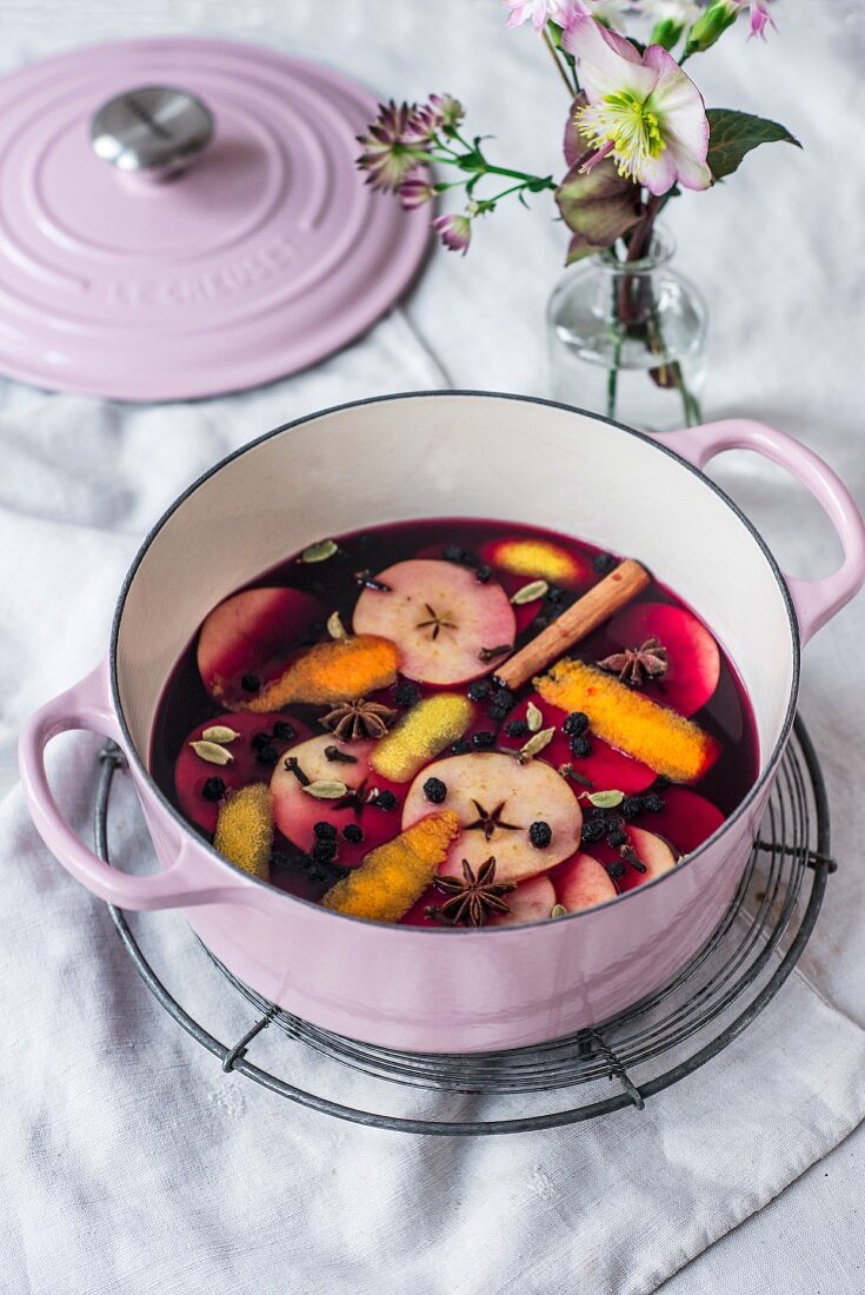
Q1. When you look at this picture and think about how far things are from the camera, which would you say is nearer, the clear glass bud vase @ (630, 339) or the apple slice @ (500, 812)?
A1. The apple slice.

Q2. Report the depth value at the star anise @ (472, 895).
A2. 0.758 m.

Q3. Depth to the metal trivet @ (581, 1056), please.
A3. 0.773 m.

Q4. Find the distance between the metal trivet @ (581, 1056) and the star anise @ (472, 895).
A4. 0.072 m.

